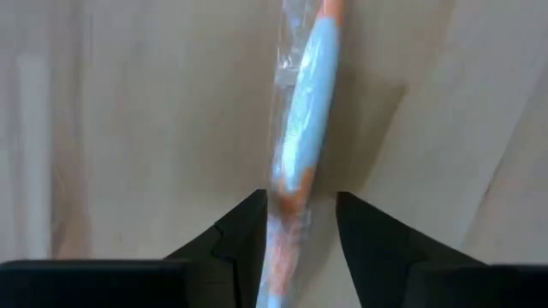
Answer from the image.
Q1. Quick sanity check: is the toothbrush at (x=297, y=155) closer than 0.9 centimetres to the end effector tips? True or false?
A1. false

